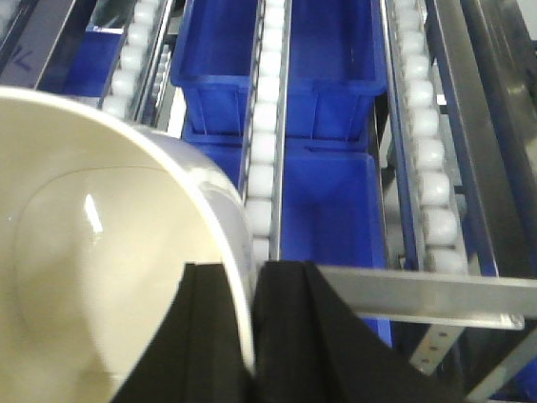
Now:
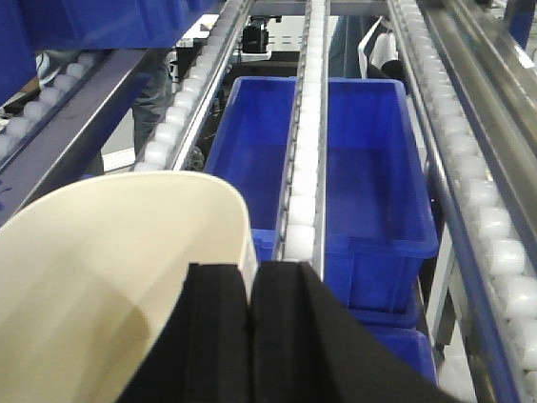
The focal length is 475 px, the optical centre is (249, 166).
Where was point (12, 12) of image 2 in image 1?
out of view
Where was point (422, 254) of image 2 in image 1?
[373, 92]
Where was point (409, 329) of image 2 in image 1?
[361, 152]
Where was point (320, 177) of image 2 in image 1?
[285, 33]
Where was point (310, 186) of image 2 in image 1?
[277, 42]
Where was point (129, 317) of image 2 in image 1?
hidden
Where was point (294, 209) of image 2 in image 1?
[264, 63]
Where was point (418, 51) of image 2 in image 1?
out of view
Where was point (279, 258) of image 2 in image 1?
[253, 102]
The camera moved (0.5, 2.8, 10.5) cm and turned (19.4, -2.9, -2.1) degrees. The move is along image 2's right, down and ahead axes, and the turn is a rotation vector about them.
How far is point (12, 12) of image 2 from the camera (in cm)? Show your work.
Match in image 1: out of view, so can't triangulate
Depth by eye ≈ 56.5 cm
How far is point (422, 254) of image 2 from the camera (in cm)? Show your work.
Match in image 1: (373, 92)
Lens distortion: small
Corrected for the turn = (373, 92) rotated by (-19.4, 2.9, 2.1) degrees = (400, 260)
Disparity in x = 400 − 422 = -22 px
Pixels from centre = 400 − 249 = 151 px
Depth = (focal length × move right − pixels from centre × move ahead) / disparity = (475 × 0.5 − 151 × 10.5) / (-22) = (237.5 − 1585.5) / (-22) = -1348 / (-22) = 61.3 cm
